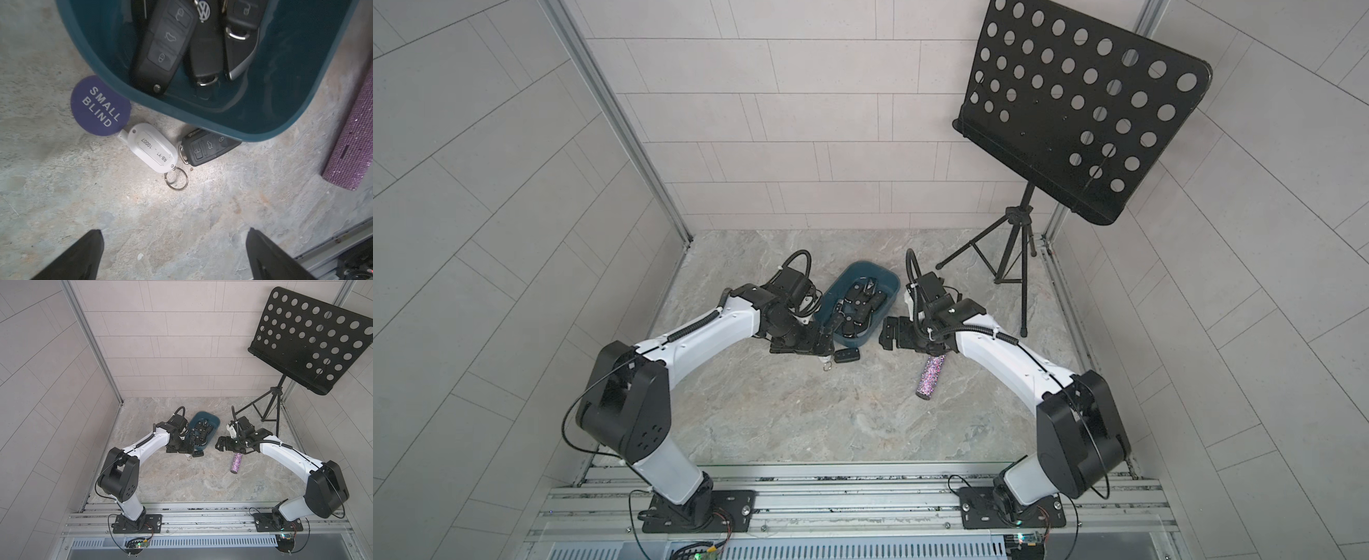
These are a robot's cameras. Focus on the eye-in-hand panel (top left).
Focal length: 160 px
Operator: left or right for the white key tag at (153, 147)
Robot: Confirmed: left.
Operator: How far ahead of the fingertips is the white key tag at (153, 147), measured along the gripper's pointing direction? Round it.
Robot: 7 cm forward.
